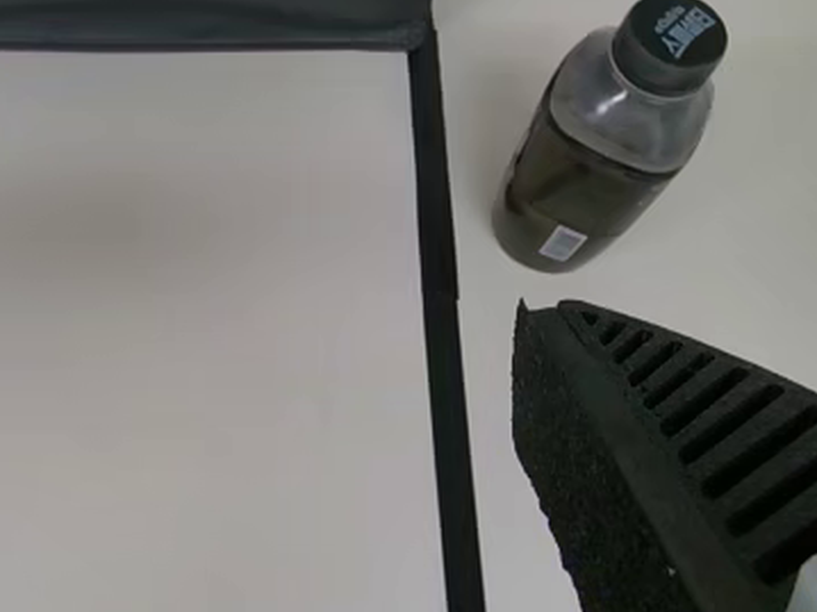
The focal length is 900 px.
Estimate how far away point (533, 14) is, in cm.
55.3
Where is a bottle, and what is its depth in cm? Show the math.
Position in the image: (624, 112)
Edge pixels: (543, 98), (681, 167)
Apparent size = √((681 − 543)² + (167 − 98)²) = 154 px
Physical size ≈ 6.4 cm
Depth = focal length × physical size ÷ apparent size = 900 × 6.4 ÷ 154 = 37.4 cm
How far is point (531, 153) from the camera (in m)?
0.414
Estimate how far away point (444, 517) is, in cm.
42.2
